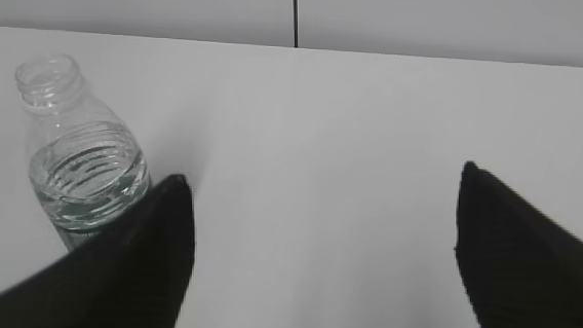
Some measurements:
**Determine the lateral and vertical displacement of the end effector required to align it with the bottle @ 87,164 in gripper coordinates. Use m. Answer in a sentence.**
The in-plane displacement from the gripper axis to the bottle @ 87,164 amounts to 0.130 m to the left and 0.079 m down.

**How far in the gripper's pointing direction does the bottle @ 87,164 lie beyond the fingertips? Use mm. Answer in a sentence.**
To be level with the bottle @ 87,164, the gripper must still advance 145 mm.

